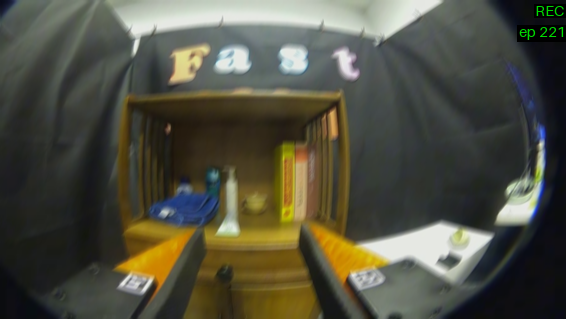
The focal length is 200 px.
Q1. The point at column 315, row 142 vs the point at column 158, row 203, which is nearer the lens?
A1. point at column 158, row 203

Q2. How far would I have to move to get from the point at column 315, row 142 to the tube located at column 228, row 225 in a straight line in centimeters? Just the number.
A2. 43.5

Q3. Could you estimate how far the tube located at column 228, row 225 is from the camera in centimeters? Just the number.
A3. 54.6

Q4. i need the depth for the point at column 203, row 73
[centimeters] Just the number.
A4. 118.1

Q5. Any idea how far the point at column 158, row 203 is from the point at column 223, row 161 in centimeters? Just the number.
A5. 33.5

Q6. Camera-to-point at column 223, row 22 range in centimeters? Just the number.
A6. 130.4

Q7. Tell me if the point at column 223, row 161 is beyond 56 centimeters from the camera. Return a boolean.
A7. true

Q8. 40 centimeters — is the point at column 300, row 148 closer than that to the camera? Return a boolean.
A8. false

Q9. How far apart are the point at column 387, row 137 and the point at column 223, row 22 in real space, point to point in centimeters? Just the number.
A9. 165.4

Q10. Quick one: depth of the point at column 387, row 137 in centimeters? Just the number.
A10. 127.5

